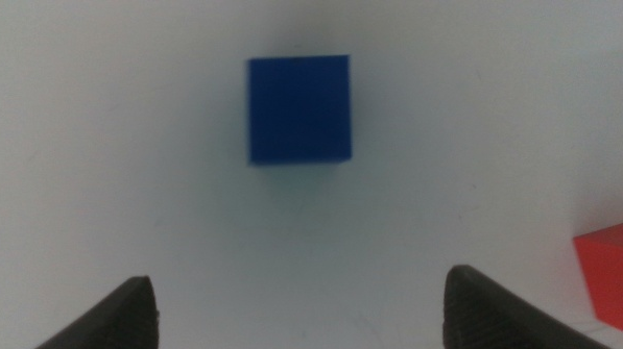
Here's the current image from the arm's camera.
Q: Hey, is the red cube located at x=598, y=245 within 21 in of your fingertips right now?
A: Yes.
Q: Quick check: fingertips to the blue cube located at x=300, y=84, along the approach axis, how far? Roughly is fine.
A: I'd say 14 cm.
